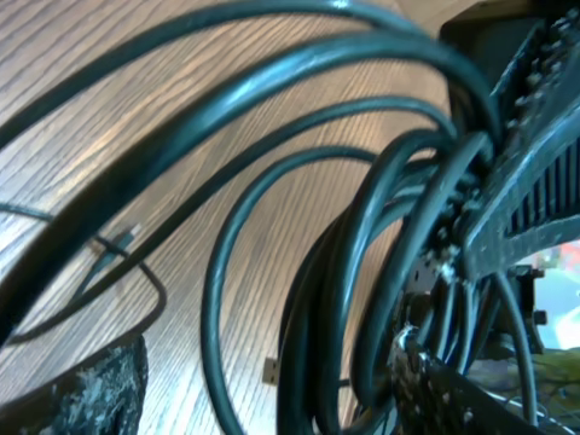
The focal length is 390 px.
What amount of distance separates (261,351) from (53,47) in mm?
300

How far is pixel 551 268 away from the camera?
38.0 cm

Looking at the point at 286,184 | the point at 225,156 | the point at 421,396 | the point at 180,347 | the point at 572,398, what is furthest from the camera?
the point at 572,398

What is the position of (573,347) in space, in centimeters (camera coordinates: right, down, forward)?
(25.5, 11.7, 35.9)

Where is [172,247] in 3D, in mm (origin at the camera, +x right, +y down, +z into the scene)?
(-97, 24, 318)

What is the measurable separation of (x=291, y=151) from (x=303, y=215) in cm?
7.4

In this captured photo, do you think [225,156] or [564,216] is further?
[225,156]

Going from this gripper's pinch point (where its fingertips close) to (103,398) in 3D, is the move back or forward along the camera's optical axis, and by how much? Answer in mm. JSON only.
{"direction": "back", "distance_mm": 23}

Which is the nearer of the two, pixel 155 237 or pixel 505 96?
pixel 505 96

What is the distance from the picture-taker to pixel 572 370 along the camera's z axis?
4.416 ft

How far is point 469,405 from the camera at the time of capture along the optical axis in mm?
66

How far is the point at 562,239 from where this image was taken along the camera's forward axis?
0.117 metres

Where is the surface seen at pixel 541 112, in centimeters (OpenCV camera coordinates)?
(6.4, -2.7, 10.1)

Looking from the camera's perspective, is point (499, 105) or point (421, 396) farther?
point (499, 105)

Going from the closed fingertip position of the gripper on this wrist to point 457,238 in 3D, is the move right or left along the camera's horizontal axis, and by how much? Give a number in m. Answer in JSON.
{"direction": "right", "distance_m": 0.046}

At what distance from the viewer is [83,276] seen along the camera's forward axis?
10.49 inches

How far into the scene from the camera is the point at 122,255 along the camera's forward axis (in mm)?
288

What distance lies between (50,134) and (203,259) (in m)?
0.149

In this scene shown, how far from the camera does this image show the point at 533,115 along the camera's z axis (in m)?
0.102

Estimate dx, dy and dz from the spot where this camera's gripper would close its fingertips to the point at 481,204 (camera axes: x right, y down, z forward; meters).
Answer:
(0.052, -0.037, 0.004)

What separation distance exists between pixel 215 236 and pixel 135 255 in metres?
0.075

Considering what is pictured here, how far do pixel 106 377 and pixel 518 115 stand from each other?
0.116 m

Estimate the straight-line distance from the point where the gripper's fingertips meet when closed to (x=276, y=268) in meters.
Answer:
0.297

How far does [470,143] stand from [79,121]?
0.283m

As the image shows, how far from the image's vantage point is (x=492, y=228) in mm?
102

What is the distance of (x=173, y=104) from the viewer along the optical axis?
0.349 m

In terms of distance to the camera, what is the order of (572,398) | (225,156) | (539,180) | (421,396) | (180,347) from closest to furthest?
1. (421,396)
2. (539,180)
3. (180,347)
4. (225,156)
5. (572,398)
